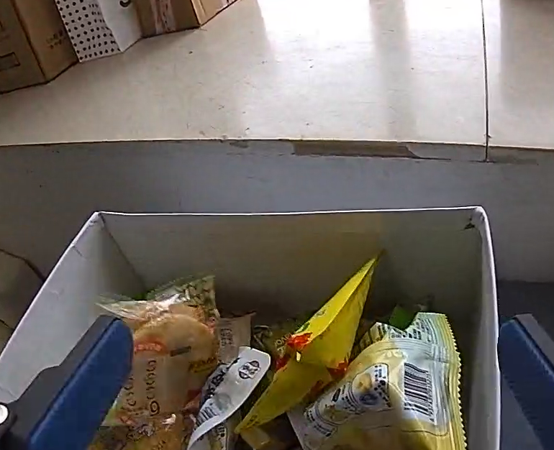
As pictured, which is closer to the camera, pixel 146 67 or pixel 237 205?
pixel 237 205

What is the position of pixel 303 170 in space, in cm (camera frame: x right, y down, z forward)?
(2.0, -4.2, 33.8)

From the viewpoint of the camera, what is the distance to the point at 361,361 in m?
0.19

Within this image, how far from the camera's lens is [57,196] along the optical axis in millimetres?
527

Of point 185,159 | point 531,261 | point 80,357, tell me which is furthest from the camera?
point 185,159

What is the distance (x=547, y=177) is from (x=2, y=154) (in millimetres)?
626

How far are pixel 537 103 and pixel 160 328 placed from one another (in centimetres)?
31.0

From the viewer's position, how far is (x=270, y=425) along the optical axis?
0.700ft

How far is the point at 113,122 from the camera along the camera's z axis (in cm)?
44.2

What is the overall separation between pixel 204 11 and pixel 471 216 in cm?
57.5

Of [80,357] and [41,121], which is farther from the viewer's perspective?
[41,121]

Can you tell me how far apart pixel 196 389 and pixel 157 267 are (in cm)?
12.4

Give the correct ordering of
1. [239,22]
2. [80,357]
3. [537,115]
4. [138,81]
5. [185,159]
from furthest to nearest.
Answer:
1. [239,22]
2. [138,81]
3. [185,159]
4. [537,115]
5. [80,357]

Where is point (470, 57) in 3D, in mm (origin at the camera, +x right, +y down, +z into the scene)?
(178, -154, 361)

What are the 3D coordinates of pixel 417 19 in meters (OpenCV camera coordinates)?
(0.164, -0.242, 0.462)

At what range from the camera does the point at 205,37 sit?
591mm

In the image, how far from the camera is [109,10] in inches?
24.63

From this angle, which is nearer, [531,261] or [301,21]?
[531,261]

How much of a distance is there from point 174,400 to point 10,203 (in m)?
0.52

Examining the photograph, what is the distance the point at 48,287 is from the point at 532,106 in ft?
1.25

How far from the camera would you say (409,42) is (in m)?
0.41

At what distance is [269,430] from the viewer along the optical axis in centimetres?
21.3

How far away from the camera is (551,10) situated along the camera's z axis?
0.41 metres
